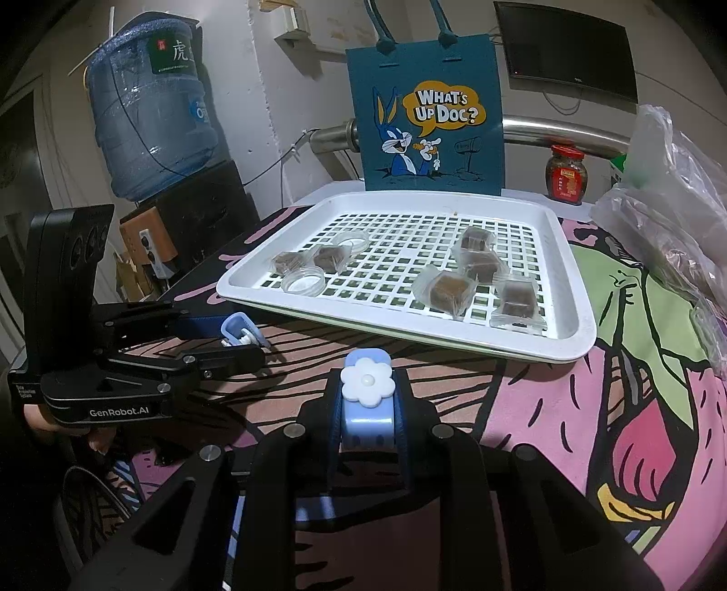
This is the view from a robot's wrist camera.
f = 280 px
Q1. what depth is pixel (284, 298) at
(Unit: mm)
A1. roughly 205 mm

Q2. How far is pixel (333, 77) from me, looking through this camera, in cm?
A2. roughly 60 cm

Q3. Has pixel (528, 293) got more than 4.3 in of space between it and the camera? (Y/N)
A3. Y

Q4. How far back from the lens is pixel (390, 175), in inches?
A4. roughly 19 in

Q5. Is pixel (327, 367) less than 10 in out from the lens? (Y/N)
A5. Y

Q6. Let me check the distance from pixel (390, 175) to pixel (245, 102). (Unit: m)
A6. roughly 0.37 m

